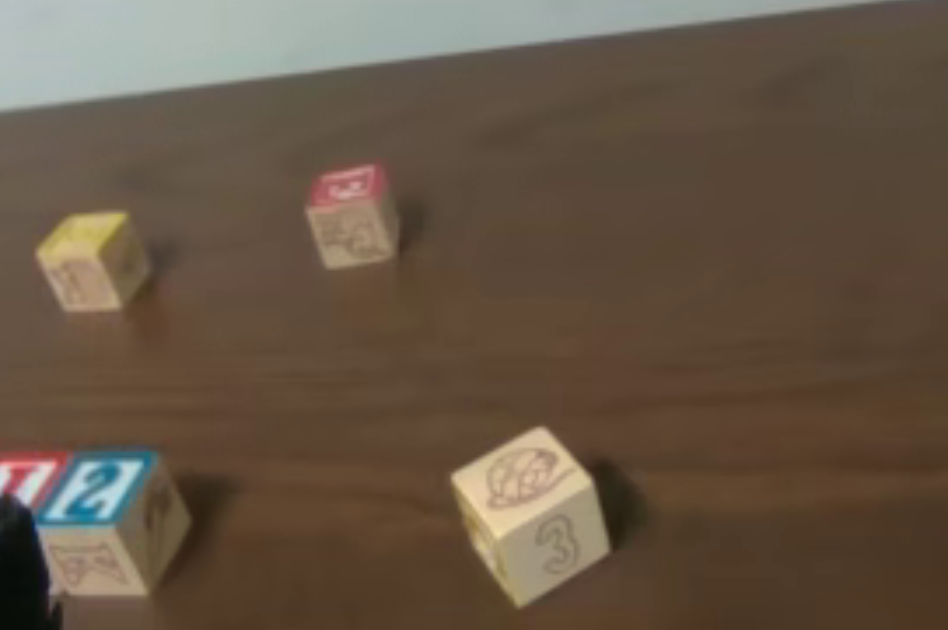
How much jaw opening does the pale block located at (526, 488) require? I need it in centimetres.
Just about 3.5 cm.
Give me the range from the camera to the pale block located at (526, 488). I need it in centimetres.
Estimated at 30.3 cm.
